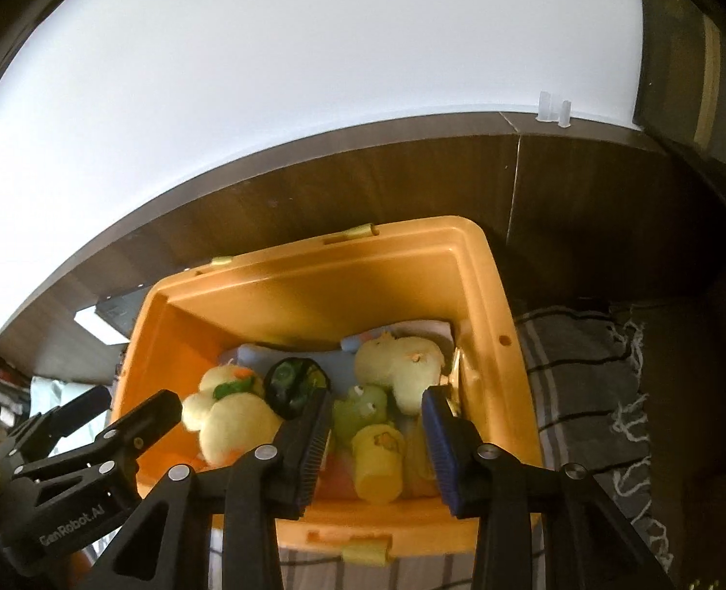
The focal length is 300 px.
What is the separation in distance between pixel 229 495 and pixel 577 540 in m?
0.081

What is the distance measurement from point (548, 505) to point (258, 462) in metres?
0.076

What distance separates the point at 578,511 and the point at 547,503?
0.010m

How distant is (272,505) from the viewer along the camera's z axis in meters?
0.057

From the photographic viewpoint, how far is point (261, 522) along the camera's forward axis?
4.6 cm

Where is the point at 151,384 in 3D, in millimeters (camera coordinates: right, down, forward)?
(-175, 69, 196)

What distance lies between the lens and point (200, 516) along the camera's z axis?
52 millimetres

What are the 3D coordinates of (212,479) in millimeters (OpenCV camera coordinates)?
(-41, 48, 62)

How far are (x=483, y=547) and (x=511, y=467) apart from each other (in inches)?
0.98

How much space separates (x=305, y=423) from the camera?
8.8cm

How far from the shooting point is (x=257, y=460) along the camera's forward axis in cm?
6.7

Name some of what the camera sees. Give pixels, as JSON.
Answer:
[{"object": "yellow cup", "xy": [379, 464]}]

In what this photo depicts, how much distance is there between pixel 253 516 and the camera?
4.7 cm

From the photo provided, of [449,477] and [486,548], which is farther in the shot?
[449,477]

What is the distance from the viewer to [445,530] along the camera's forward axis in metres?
0.104

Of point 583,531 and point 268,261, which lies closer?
point 583,531

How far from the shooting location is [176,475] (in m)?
0.058
